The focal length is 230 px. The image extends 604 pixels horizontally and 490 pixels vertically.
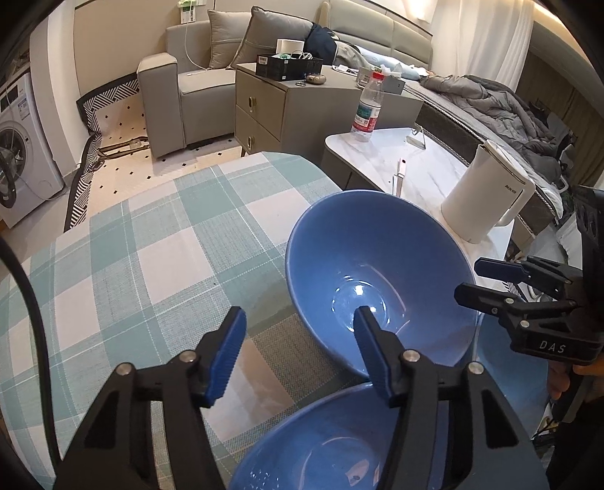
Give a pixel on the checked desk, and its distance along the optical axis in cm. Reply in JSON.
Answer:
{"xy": [158, 244], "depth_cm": 23.6}

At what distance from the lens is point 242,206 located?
0.939 feet

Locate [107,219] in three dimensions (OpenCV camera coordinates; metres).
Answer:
(-0.273, -0.044, 0.240)

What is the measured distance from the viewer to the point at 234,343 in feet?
0.309

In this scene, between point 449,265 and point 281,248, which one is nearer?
point 449,265

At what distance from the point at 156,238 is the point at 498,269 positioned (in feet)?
1.222

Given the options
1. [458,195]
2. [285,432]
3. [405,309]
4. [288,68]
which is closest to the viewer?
[285,432]

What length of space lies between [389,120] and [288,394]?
0.963 meters

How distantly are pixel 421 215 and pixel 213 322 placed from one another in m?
0.225

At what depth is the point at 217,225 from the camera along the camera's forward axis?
264 mm

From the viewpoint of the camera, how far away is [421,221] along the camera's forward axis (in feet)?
0.675

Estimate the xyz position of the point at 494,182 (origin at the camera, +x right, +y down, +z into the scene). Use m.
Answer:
(0.400, -0.140, 0.337)

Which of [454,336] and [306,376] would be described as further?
[306,376]

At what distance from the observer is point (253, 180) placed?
31.8 cm

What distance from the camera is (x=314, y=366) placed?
7.52 inches

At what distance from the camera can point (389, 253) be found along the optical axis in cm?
22.7

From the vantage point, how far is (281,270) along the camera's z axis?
0.243 meters

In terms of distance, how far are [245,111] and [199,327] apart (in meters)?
0.854

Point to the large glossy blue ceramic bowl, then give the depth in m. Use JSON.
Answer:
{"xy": [377, 275], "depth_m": 0.230}
